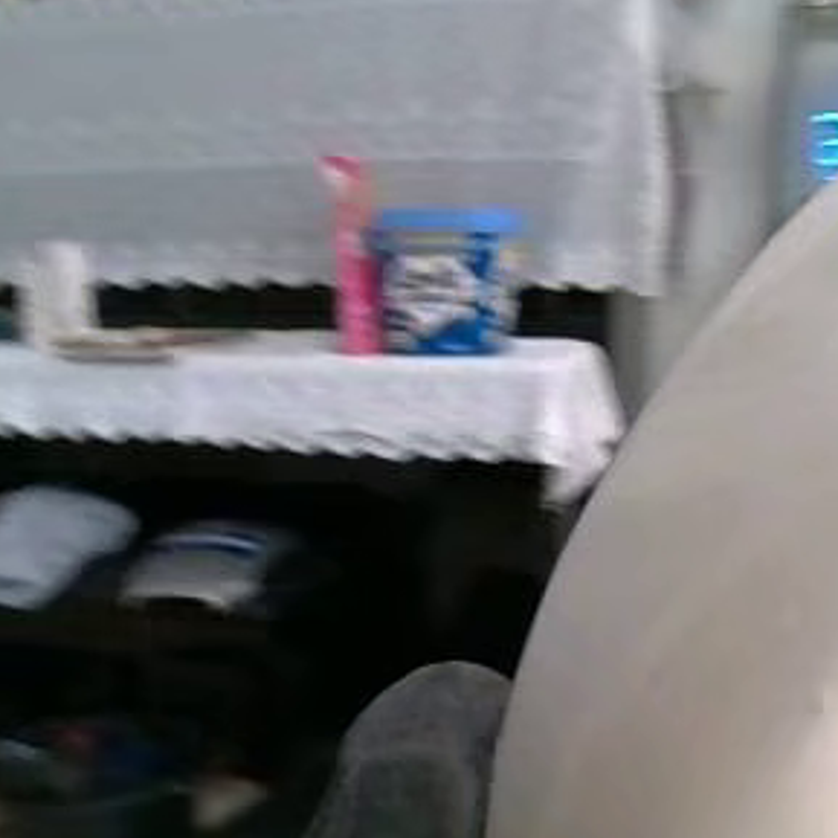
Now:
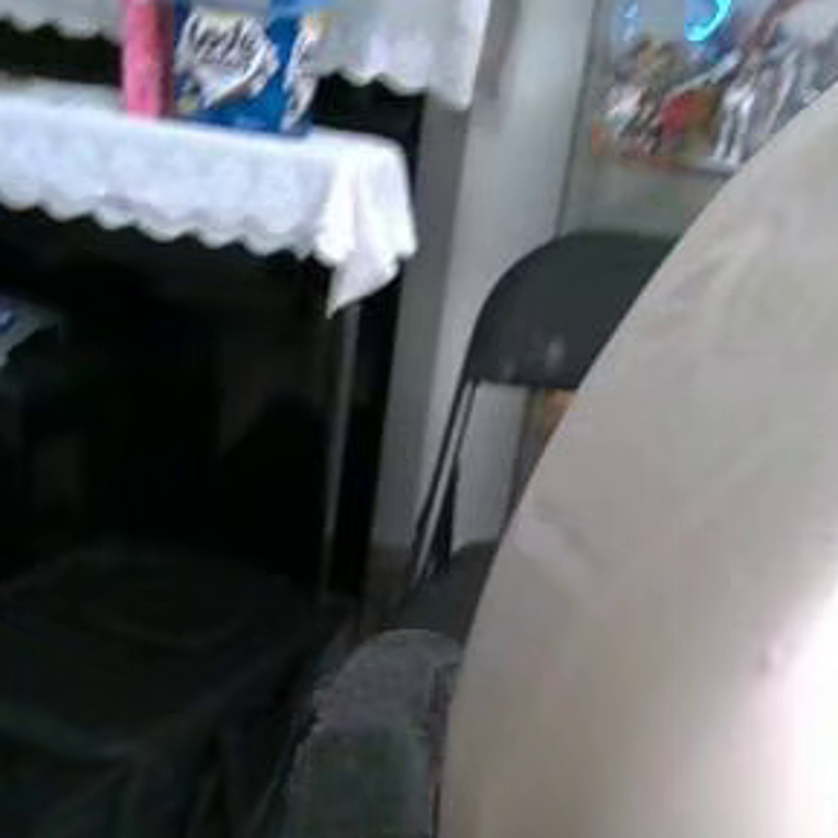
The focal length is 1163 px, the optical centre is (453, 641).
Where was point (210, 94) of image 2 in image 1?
[418, 326]
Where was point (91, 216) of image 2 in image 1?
[326, 450]
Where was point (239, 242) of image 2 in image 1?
[458, 456]
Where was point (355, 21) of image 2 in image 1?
[541, 241]
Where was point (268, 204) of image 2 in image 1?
[480, 418]
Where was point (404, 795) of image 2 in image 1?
on the gripper
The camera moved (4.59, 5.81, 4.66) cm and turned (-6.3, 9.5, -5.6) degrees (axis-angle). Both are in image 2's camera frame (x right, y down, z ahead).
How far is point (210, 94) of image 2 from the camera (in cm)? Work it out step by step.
In image 1: (418, 326)
Lens distortion: small
Corrected for the turn = (418, 326) rotated by (6.3, -9.5, 5.6) degrees = (257, 165)
Shift in y = 165 - 94 = 71 px
Pixels from centre = 165 - 641 = -476 px
Depth = (focal length · move down - pixels from centre · move ahead) / shift = (1163 · 5.81 - (-476) · 4.66) / 71 = (6757.03 - (-2218.16)) / 71 = 8975.19 / 71 = 126.4 cm
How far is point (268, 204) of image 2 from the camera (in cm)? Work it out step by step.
In image 1: (480, 418)
Lens distortion: small
Corrected for the turn = (480, 418) rotated by (6.3, -9.5, 5.6) degrees = (313, 274)
Shift in y = 274 - 204 = 70 px
Pixels from centre = 274 - 641 = -367 px
Depth = (focal length · move down - pixels from centre · move ahead) / shift = (1163 · 5.81 - (-367) · 4.66) / 70 = (6757.03 - (-1710.22)) / 70 = 8467.25 / 70 = 121.0 cm
